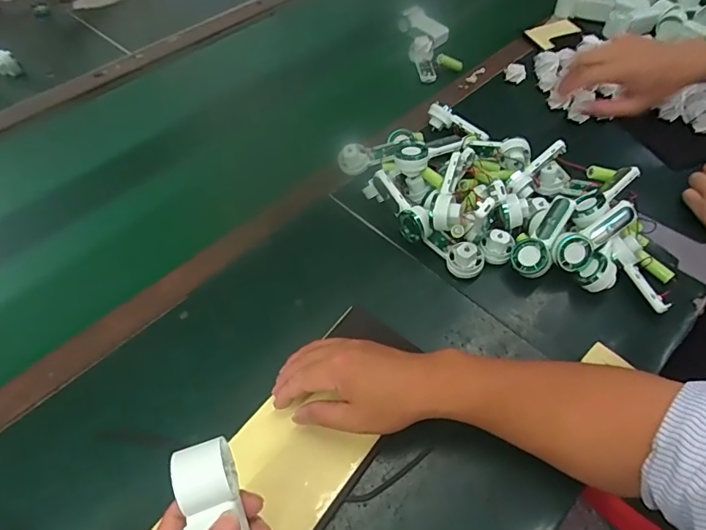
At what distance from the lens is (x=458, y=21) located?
4.078ft

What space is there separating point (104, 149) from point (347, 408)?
0.737m

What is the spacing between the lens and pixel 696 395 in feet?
1.137

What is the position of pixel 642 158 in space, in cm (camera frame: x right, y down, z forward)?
(38.4, -14.1, 61.1)

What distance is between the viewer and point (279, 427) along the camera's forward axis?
42.2 centimetres

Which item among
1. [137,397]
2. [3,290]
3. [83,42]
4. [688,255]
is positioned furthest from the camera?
[83,42]

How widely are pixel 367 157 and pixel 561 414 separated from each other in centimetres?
37.7

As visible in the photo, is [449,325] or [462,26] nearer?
[449,325]

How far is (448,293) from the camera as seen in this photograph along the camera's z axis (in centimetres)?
50.3

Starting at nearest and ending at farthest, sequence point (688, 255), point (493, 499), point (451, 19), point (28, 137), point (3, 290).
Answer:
point (493, 499)
point (688, 255)
point (3, 290)
point (28, 137)
point (451, 19)

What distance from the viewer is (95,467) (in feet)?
1.378

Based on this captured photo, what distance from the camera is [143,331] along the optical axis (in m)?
0.488

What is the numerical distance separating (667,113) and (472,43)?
78.0 cm

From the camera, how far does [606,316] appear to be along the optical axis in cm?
48.1

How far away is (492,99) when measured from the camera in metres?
0.749

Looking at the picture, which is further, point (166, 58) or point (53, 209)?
point (166, 58)

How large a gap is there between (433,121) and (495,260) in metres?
0.235

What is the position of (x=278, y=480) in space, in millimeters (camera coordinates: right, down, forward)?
(-62, 182, 398)

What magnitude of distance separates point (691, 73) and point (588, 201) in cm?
21.3

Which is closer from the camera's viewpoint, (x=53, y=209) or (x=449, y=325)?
(x=449, y=325)

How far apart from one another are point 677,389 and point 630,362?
0.279 ft

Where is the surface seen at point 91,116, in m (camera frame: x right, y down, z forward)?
(-0.455, -0.259, 0.835)

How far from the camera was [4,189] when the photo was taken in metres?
0.789
